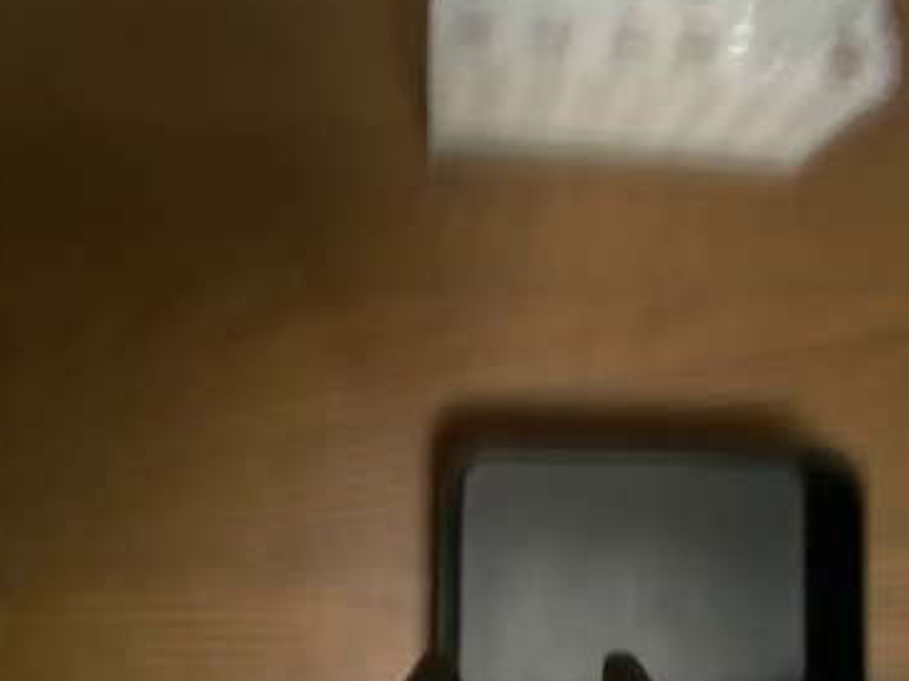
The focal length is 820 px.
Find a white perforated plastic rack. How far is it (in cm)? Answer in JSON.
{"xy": [651, 54], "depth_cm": 31.2}
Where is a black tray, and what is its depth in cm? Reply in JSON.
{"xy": [656, 546], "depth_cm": 38.1}
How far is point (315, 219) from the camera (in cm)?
37.6
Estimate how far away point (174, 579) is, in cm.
35.6
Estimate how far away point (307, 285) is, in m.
0.373
